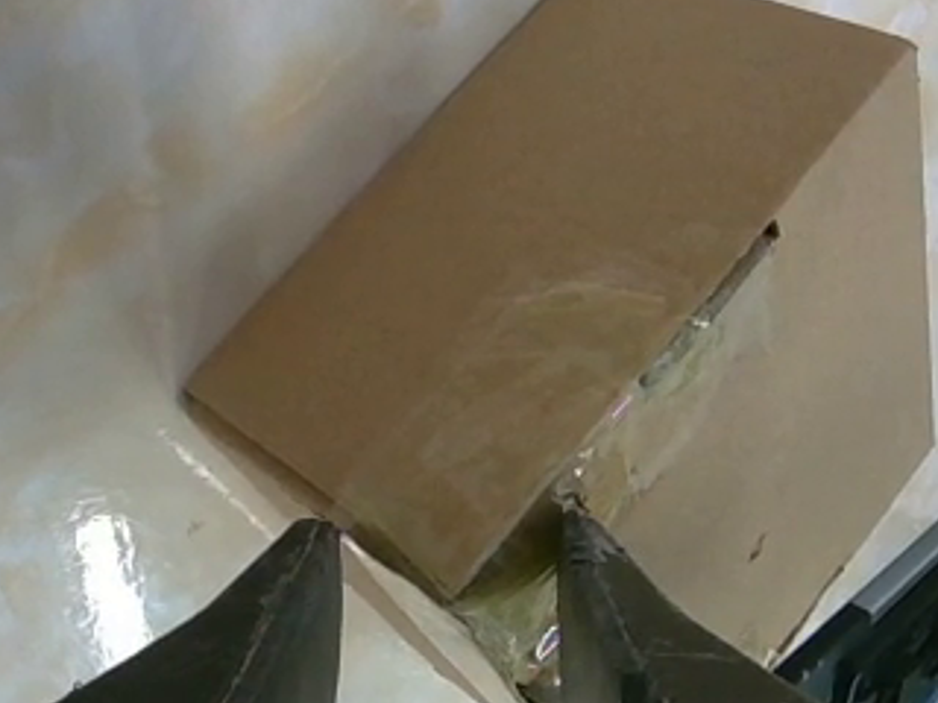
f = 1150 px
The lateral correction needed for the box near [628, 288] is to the right.
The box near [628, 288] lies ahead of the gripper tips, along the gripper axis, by 1.1 in.
